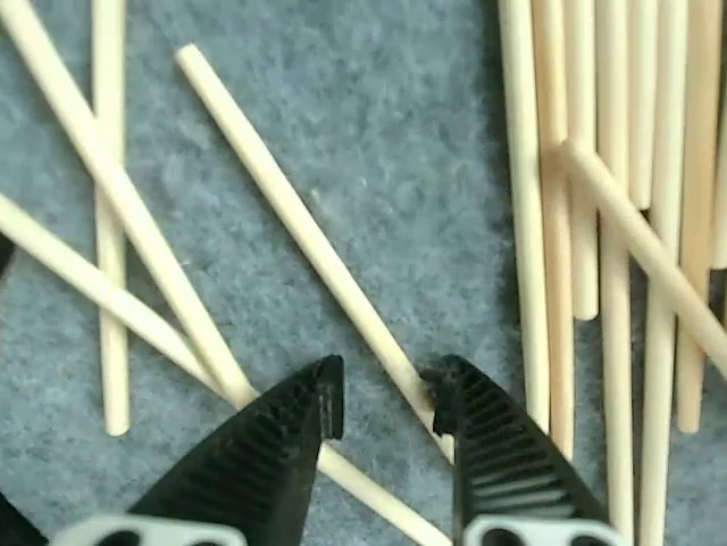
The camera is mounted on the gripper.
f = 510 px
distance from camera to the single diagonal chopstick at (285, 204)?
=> Approximately 10.7 centimetres.
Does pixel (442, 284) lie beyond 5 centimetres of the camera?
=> Yes.
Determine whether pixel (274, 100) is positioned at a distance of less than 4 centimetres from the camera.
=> No.
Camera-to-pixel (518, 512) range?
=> Approximately 8.1 centimetres.
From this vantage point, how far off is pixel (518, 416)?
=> Approximately 10.0 centimetres.
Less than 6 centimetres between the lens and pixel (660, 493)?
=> No.
